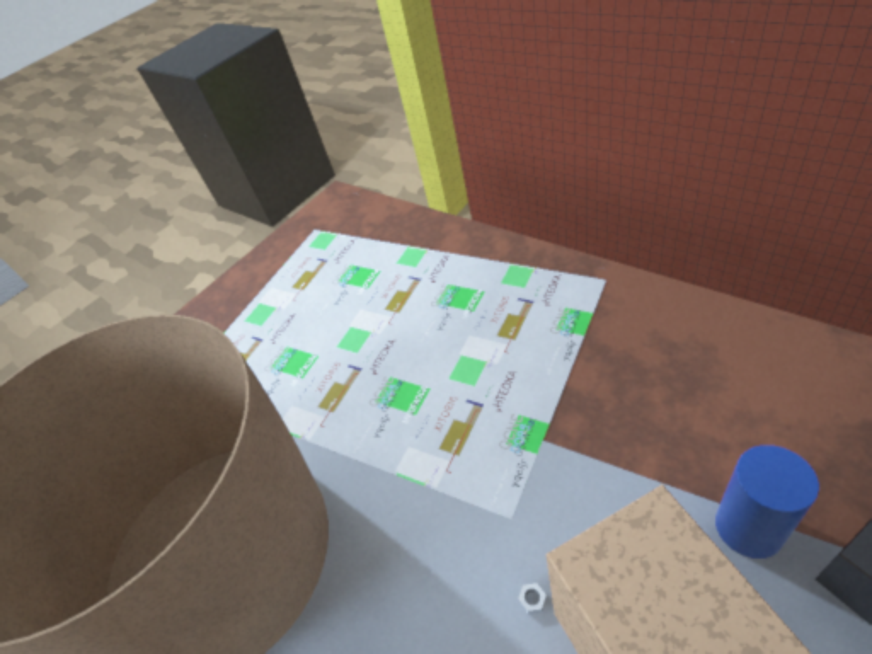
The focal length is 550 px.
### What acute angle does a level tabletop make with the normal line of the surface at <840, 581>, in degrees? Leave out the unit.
0

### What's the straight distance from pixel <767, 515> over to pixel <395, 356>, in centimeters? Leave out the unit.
26.4

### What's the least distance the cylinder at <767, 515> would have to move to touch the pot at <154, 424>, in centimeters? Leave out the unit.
21.8

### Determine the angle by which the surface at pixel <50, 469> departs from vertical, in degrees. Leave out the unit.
4

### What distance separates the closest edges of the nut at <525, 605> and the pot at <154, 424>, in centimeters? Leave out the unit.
11.7

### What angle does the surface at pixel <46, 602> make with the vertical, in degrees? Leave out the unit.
5

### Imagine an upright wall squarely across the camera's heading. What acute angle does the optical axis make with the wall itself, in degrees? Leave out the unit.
43

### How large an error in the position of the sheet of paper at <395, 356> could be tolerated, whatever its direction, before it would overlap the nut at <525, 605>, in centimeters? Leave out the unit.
4.0

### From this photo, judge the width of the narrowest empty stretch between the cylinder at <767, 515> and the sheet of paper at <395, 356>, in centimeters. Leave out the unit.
10.5

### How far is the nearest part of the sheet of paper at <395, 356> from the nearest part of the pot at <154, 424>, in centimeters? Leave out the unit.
1.7

